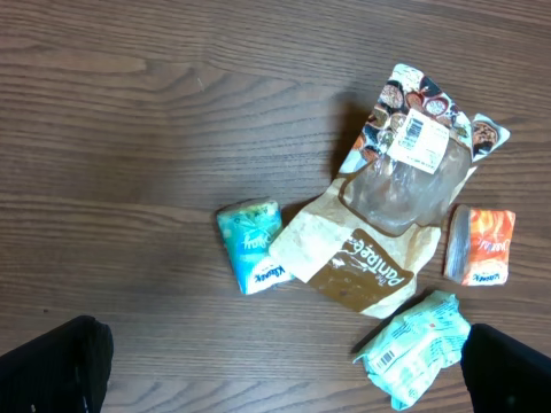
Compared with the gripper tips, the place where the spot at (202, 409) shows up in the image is lower.
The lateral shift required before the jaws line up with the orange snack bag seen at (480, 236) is 7 inches to the right.
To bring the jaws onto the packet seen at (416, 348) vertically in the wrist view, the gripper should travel 8 inches down.
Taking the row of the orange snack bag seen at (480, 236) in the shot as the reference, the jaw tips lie below it.
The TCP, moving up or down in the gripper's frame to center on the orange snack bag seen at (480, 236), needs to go 4 inches down.
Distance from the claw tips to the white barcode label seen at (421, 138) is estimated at 10 inches.
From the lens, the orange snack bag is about 14 inches away.
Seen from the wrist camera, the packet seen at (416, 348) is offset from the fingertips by 5 inches to the right.
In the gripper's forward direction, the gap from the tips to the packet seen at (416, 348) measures 8 inches.
